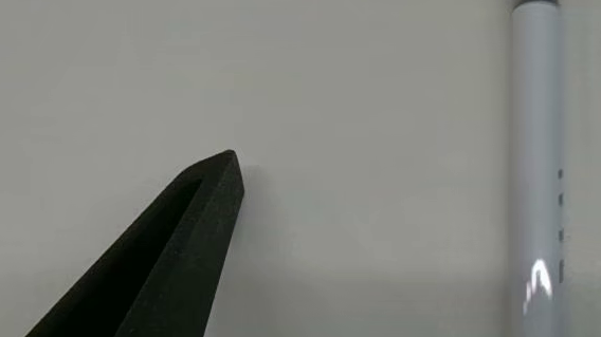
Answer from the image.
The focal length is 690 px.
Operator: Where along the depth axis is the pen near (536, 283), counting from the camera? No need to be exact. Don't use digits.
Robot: Thirteen centimetres.
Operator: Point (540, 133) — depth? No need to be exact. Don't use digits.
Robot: Fourteen centimetres.
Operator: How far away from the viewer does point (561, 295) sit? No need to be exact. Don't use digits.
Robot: Fourteen centimetres.
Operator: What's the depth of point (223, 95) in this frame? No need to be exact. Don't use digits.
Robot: Seventeen centimetres.
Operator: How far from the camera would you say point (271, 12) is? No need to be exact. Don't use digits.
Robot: Seventeen centimetres.
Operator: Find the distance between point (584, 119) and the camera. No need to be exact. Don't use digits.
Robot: Fifteen centimetres.
